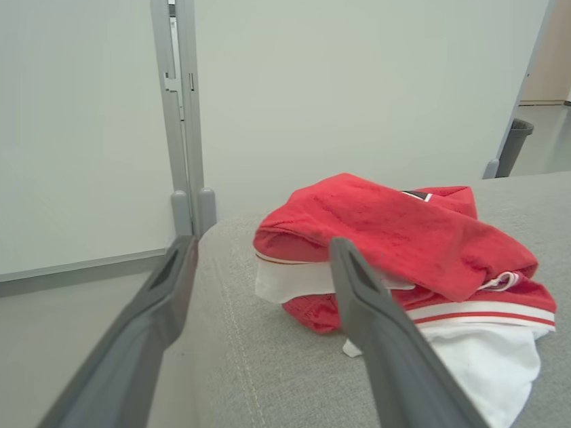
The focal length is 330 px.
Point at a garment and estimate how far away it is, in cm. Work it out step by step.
Location: (454, 268)
Edge pixels: (287, 201), (534, 340)
Apparent span = √((534 − 287)² + (340 − 201)²) = 283 px
Actual span ≈ 19.5 cm
Depth = focal length × actual span ÷ apparent span = 330 × 19.5 ÷ 283 = 22.7 cm
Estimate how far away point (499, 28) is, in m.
0.855
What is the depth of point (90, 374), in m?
0.063
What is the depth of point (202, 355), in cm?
34.1
